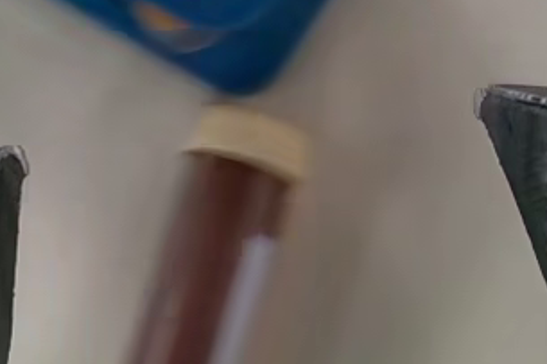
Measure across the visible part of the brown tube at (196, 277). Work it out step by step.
Real size: about 2.9 cm
Endpoints: (156, 266), (261, 297)
Size in pixels = sqrt((261 - 156)^2 + (297 - 266)^2) = 109 px
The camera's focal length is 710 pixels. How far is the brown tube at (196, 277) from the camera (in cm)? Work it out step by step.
Depth = focal length * real size / size in pixels = 710 * 2.9 / 109 = 18.9 cm
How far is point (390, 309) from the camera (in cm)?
18.6
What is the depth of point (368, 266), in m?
0.190
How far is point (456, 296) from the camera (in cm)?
18.6
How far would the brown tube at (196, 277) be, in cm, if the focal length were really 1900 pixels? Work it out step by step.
Depth = focal length * real size / size in pixels = 1900 * 2.9 / 109 = 50.6 cm
